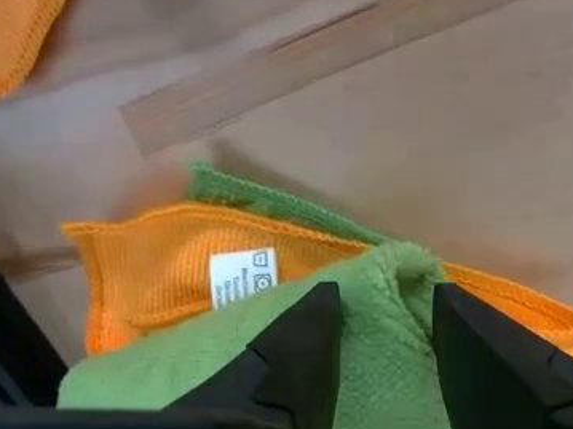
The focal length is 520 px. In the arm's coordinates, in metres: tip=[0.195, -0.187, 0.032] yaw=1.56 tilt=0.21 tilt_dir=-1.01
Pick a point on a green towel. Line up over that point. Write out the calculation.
Green towel: at (387, 346)
Where the gripper would land: (392, 309)
Offset right in the image ≈ -0.001 m
Offset up in the image ≈ -0.004 m
Image right, in the arm's axes = (cos(yaw), sin(yaw)) = (cos(1.56), sin(1.56)) = (0.011, 1.000)
Image up, in the arm's axes = (-sin(yaw), cos(yaw)) = (-1.000, 0.011)
Move = offset right * image right + offset up * image up = -0.001 * (0.011, 1.000) + (-0.004) * (-1.000, 0.011) = (0.004, -0.001) m
Goal = tip + move = (0.195, -0.187) + (0.004, -0.001) = (0.199, -0.188) m
Length of the move = sqrt(0.004^2 + (-0.001)^2) = 0.004 m
Lined up before the move (within 0.02 m)? 0.004 < 0.02, so yes
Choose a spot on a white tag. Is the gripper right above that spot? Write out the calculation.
White tag: at (245, 275)
Where the gripper would land: (392, 309)
Offset right in the image ≈ -0.047 m
Offset up in the image ≈ -0.017 m (measured parallel to the ground, though from here the point appears above the landing spot)
Image right, in the arm's axes = (cos(yaw), sin(yaw)) = (cos(1.56), sin(1.56)) = (0.011, 1.000)
Image up, in the arm's axes = (-sin(yaw), cos(yaw)) = (-1.000, 0.011)
Move = offset right * image right + offset up * image up = -0.047 * (0.011, 1.000) + (-0.017) * (-1.000, 0.011) = (0.016, -0.047) m
Goal = tip + move = (0.195, -0.187) + (0.016, -0.047) = (0.211, -0.234) m
Length of the move = sqrt(0.016^2 + (-0.047)^2) = 0.050 m
Lined up (within 0.02 m)? 0.050 >= 0.02, so no
